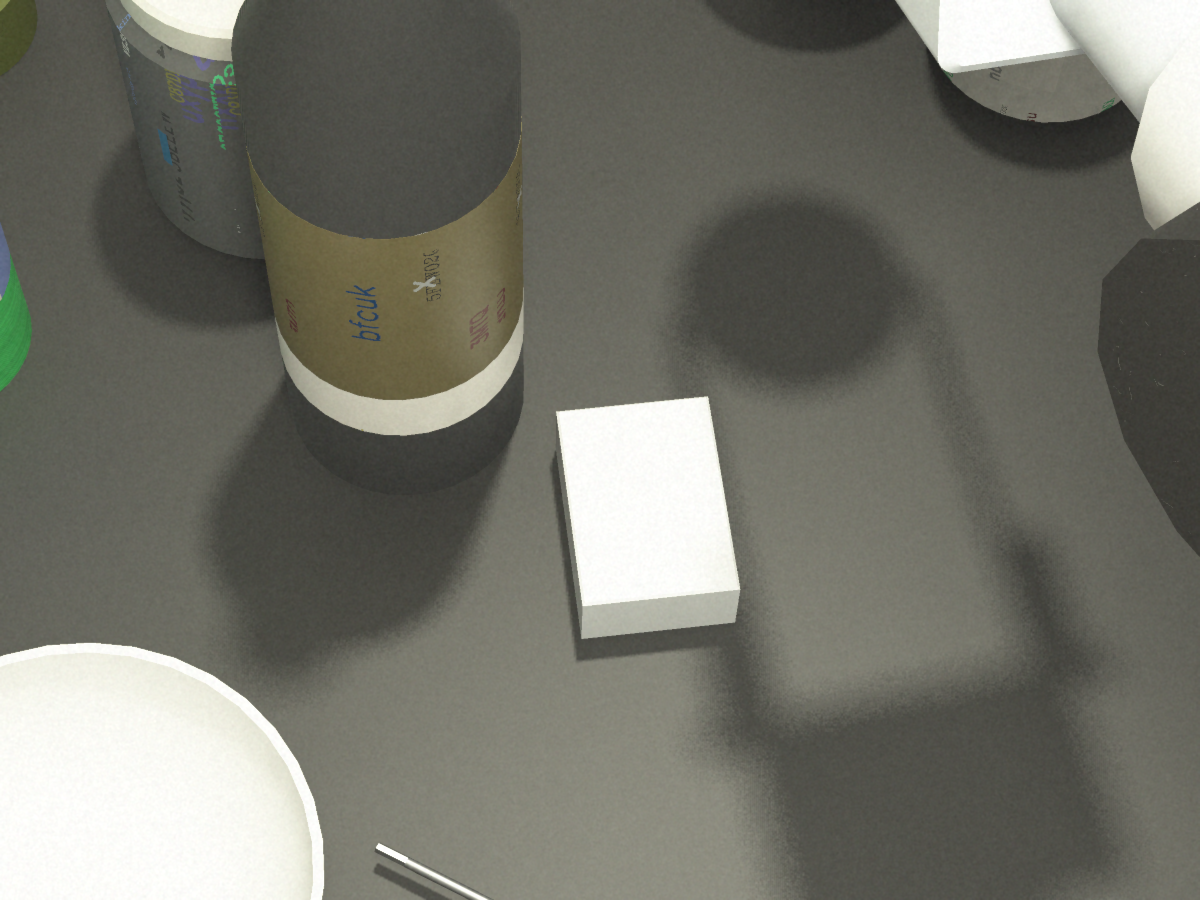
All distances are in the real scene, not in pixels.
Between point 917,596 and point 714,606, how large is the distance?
67 mm

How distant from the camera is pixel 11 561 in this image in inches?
32.52

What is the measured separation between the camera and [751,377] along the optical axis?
0.863 metres

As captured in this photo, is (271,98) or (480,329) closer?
(271,98)

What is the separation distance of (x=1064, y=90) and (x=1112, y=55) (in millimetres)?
377

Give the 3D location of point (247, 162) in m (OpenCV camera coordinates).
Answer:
(-0.110, -0.090, 0.824)

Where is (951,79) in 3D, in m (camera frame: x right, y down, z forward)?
(0.122, -0.128, 0.913)

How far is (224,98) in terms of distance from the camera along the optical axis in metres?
0.794

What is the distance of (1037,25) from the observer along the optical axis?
0.560 m

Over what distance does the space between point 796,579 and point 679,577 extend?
1.87 inches

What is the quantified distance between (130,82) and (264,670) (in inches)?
7.37

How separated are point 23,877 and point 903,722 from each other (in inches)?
10.51

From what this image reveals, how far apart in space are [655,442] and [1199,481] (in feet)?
1.250

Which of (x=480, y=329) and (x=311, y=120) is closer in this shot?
(x=311, y=120)

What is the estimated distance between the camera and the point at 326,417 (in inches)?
31.85

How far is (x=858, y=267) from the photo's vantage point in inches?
34.79

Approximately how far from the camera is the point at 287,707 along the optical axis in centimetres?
80.5

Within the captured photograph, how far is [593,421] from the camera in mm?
825

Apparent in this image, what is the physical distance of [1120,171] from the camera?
2.967 feet

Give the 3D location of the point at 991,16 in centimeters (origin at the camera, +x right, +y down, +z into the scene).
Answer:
(8.2, -9.1, 55.6)

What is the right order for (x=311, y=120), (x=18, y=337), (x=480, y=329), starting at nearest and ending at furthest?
(x=311, y=120) < (x=480, y=329) < (x=18, y=337)

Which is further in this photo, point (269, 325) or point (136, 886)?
point (269, 325)

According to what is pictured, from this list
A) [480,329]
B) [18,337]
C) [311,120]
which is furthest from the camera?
[18,337]
